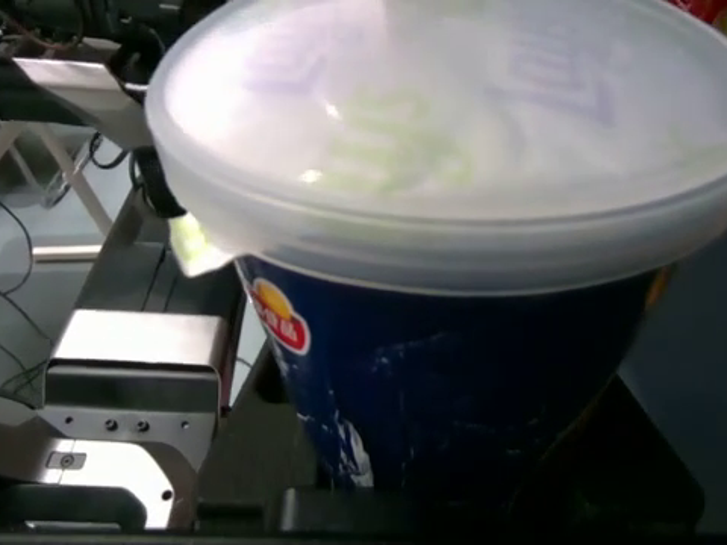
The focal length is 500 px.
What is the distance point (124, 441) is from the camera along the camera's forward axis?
402 millimetres

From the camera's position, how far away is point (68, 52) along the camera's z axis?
0.38 meters

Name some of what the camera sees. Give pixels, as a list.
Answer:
- held can (468, 377)

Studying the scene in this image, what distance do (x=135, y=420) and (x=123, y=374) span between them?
3.9 cm

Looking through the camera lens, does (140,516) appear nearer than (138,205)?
Yes

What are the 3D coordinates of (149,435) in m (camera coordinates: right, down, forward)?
(-0.174, 0.132, 0.407)

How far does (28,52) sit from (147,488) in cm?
34.7

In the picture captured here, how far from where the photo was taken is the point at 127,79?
1.263ft

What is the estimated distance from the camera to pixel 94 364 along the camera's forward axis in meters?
0.42

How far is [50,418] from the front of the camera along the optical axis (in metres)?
0.41

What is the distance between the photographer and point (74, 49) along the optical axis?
38.3 centimetres

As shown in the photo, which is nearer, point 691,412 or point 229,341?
point 691,412

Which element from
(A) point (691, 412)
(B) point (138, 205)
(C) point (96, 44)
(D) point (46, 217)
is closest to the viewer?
(A) point (691, 412)

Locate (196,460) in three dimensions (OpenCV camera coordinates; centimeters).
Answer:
(-13.2, 14.9, 39.4)

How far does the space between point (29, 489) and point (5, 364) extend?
1.21 metres

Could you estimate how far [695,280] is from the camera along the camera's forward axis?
0.36 m

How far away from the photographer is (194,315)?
0.44 meters

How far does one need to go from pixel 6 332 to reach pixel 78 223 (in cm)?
42.1
